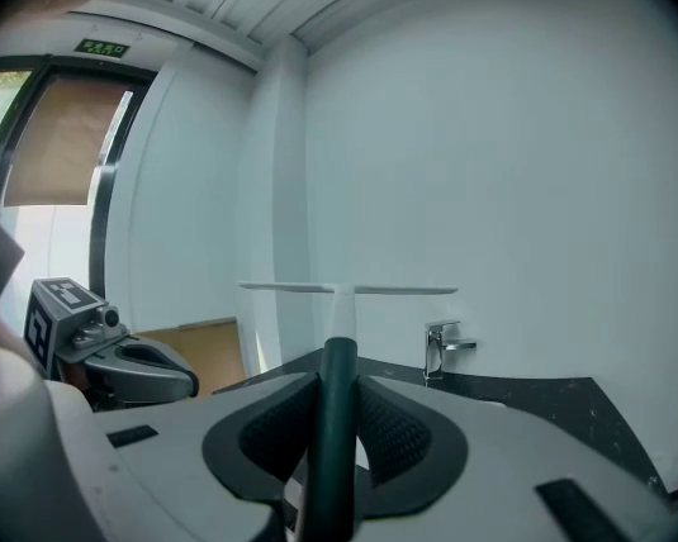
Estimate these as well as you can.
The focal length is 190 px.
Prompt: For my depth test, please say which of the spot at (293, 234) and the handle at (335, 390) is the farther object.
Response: The spot at (293, 234) is the more distant one.

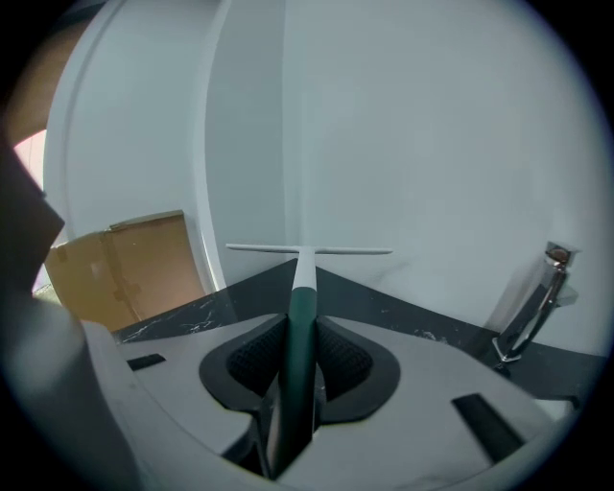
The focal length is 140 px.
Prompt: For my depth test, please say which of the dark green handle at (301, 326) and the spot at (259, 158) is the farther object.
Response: The spot at (259, 158) is the more distant one.

